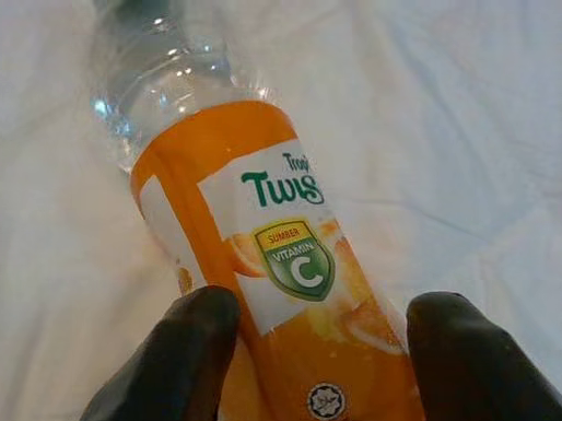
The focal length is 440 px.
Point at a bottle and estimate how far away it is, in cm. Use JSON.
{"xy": [319, 399], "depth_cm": 10.5}
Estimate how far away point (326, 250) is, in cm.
12.1
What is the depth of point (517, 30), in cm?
21.4
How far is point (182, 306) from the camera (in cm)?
9.4
